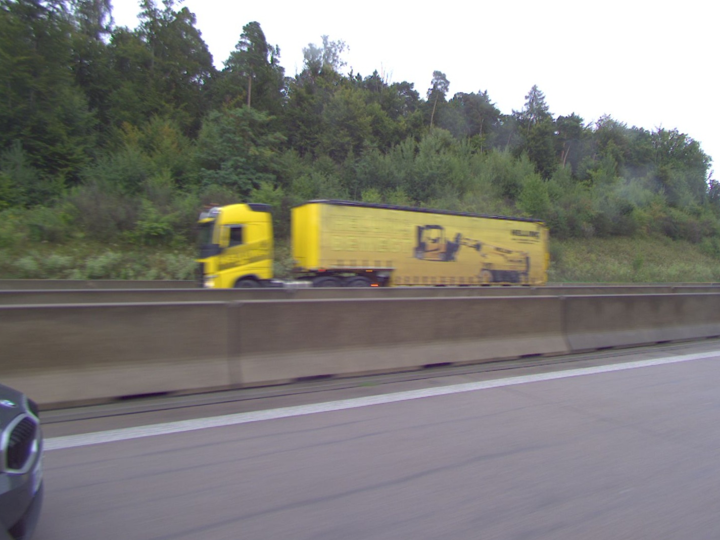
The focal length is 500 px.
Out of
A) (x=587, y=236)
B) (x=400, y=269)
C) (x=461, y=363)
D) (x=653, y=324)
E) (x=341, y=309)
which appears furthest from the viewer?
(x=587, y=236)

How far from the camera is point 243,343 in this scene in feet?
20.3

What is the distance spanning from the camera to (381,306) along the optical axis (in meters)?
7.14

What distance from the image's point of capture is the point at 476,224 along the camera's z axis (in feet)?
76.0

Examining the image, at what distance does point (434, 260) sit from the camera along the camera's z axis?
2193 cm

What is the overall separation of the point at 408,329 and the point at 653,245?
65.1m

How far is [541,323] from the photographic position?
348 inches

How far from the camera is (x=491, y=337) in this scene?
8.16 m

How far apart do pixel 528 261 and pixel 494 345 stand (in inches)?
708

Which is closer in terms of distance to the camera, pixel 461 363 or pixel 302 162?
pixel 461 363

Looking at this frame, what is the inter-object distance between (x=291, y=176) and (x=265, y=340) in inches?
1814

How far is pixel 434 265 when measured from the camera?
21908 mm

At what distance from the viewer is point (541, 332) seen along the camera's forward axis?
8.78m

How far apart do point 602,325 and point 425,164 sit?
165ft

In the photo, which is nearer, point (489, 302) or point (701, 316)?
point (489, 302)

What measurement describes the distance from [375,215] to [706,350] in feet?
43.2

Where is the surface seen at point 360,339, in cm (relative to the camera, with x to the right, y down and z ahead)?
(1, 93, 701)

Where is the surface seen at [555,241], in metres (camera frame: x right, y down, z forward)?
(10.25, -1.42, 25.81)

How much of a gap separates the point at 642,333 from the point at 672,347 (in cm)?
84

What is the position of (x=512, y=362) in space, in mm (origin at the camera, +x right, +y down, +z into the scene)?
(2406, 1410, 7781)

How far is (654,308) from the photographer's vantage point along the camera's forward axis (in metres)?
10.6

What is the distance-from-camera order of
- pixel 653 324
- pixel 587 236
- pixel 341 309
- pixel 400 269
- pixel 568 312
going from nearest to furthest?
pixel 341 309 → pixel 568 312 → pixel 653 324 → pixel 400 269 → pixel 587 236
